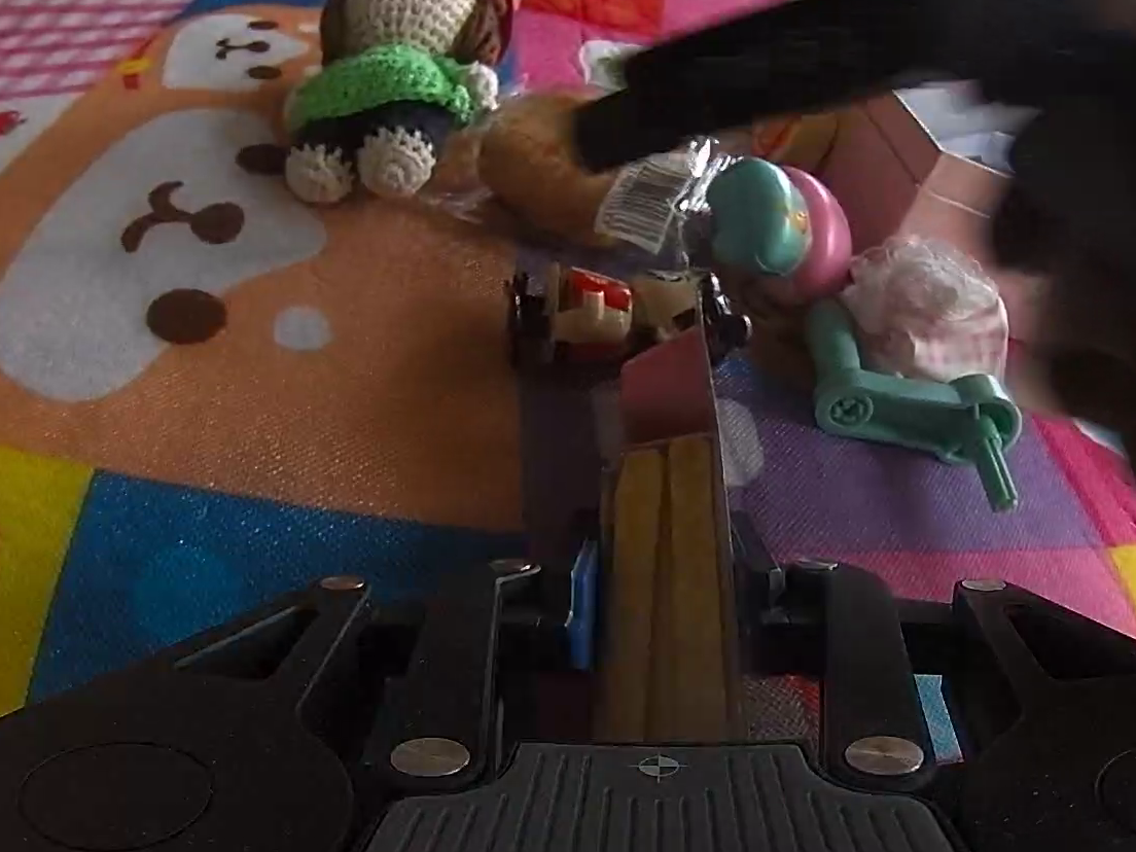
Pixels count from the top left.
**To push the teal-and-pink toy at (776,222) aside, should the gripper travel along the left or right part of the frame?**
right

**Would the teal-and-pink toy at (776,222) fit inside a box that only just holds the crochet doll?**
yes

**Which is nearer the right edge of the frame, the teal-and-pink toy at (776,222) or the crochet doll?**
the teal-and-pink toy

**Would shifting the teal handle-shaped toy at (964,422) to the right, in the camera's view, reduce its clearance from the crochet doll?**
no

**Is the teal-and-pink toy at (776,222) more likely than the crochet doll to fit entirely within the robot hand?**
yes

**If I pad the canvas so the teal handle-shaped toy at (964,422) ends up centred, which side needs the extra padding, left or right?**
right

